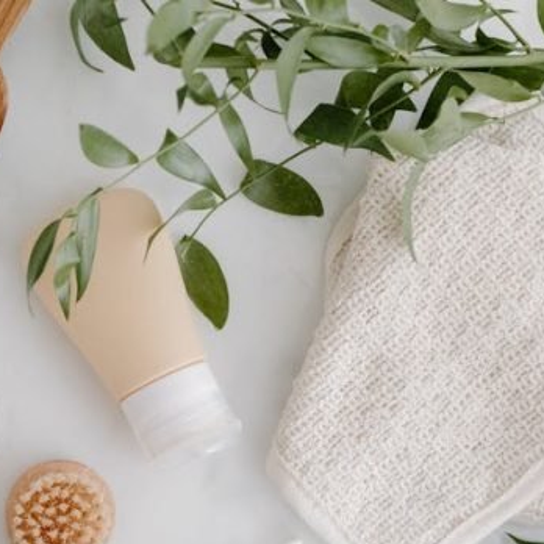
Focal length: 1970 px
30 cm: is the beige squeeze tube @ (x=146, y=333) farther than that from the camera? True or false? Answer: true
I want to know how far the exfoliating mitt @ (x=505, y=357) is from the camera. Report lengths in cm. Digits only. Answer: 73.2
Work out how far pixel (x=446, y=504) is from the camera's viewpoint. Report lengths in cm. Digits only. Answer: 73.8
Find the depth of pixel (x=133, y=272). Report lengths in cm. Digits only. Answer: 72.4
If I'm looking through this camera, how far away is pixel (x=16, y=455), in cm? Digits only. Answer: 75.2
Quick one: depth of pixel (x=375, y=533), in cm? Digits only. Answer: 74.2
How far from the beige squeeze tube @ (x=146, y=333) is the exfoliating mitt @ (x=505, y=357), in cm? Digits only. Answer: 13.5
